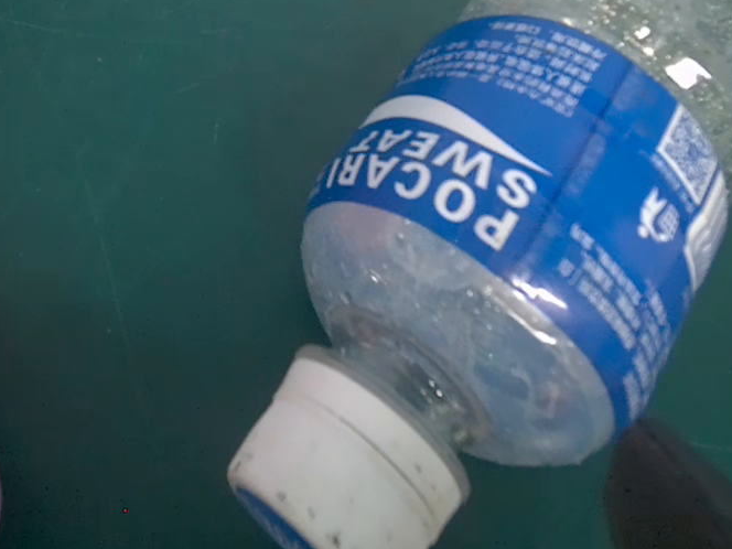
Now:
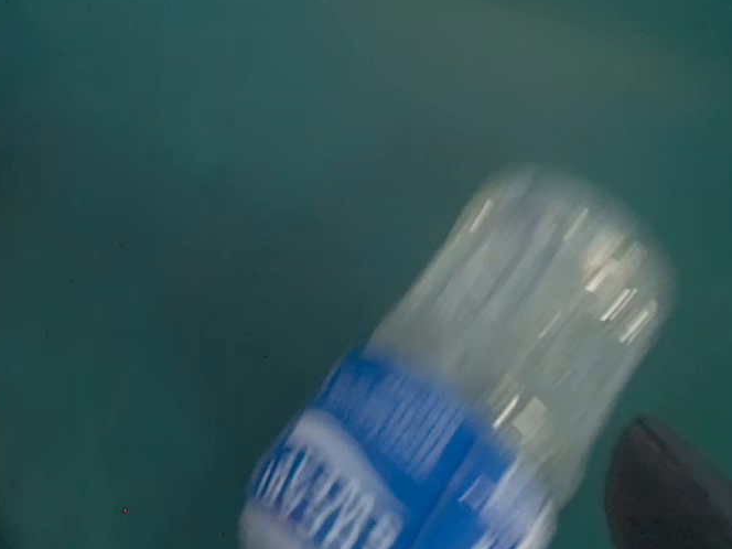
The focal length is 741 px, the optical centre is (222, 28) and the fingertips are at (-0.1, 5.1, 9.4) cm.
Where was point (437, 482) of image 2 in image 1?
[585, 119]
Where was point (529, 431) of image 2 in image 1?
[687, 81]
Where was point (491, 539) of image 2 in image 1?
[666, 194]
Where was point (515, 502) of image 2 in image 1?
[686, 157]
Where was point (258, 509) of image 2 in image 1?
[331, 200]
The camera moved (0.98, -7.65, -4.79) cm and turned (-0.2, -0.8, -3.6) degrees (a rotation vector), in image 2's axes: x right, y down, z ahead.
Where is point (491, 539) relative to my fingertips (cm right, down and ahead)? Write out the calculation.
Same point in image 1: (666, 194)
Lens distortion: small, but non-square pixels can throw off triangulation
Depth ≈ 16.2 cm
Right of the camera ≈ 5.9 cm
Down from the camera ≈ 10.4 cm
Offset = (right, down, depth) - fingertips = (5.9, 10.4, 16.2) - (-0.1, 5.1, 9.4) = (6.0, 5.3, 6.8) cm
Is that point where the fingertips would close? no
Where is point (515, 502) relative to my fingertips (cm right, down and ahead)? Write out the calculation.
Same point in image 1: (686, 157)
Lens distortion: small, but non-square pixels can throw off triangulation
Depth ≈ 16.7 cm
Right of the camera ≈ 6.6 cm
Down from the camera ≈ 9.9 cm
Offset = (right, down, depth) - fingertips = (6.6, 9.9, 16.7) - (-0.1, 5.1, 9.4) = (6.7, 4.8, 7.3) cm
Is that point where the fingertips would close? no
